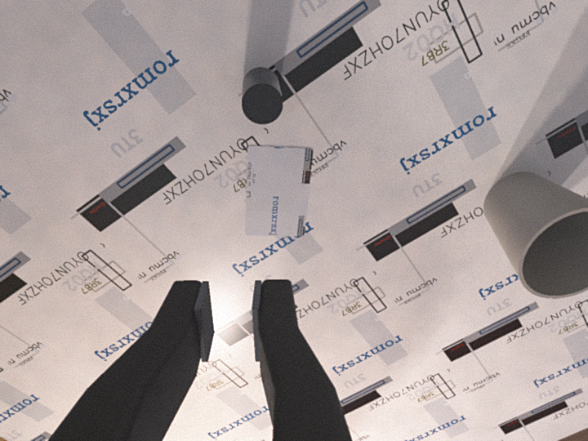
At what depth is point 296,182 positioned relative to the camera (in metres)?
0.385

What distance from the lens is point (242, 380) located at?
0.507m

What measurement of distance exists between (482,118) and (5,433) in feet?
1.989

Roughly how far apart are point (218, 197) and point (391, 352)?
268 mm

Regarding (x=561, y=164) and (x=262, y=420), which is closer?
(x=561, y=164)

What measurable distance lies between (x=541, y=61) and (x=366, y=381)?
374 millimetres

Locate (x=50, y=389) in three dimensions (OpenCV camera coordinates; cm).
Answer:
(-26.5, 18.4, 48.9)

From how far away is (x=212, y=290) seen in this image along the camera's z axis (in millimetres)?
438

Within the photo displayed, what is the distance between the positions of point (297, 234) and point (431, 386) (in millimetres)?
278

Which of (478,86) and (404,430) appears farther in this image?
(404,430)

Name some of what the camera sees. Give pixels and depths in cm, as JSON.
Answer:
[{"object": "cup", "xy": [554, 249], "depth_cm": 39.1}, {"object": "cylinder", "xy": [261, 96], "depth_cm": 29.6}, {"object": "card", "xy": [277, 190], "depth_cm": 38.7}]

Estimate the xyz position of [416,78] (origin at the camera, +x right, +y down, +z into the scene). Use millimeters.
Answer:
(95, -110, 349)

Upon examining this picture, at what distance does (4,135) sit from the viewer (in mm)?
345

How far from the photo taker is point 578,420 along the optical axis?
0.601 m

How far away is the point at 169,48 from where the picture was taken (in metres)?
0.323

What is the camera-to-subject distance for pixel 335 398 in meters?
0.104

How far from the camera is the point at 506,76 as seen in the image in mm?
354

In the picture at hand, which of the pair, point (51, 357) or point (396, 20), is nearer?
point (396, 20)
